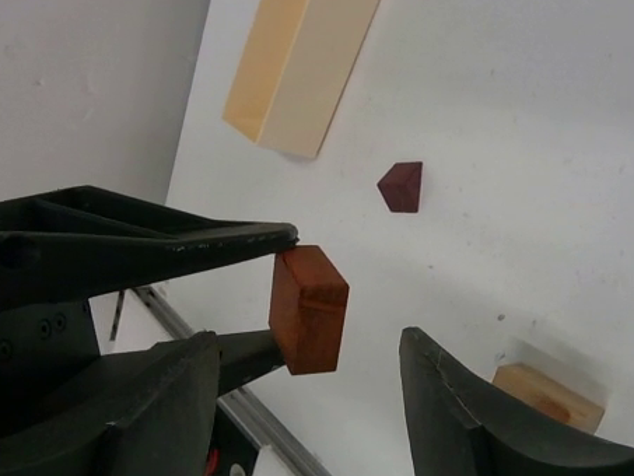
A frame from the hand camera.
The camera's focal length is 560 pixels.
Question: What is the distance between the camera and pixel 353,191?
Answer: approx. 49.6cm

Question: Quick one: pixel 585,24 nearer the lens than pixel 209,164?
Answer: yes

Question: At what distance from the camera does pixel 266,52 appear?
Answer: approx. 52.8cm

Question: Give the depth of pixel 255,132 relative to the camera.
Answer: approx. 53.5cm

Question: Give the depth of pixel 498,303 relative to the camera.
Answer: approx. 37.7cm

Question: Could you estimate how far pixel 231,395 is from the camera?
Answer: approx. 61.9cm

